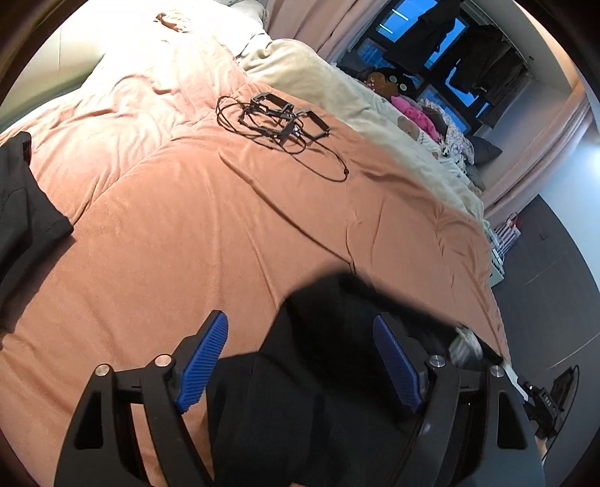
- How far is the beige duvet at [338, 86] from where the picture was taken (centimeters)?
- 74 cm.
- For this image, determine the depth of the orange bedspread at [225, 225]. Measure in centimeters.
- 30 cm.
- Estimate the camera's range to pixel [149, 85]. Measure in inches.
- 13 in.
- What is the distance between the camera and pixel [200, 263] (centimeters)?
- 25 cm.
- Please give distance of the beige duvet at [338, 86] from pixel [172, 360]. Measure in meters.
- 1.00 m.
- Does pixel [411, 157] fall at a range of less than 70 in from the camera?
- Yes.
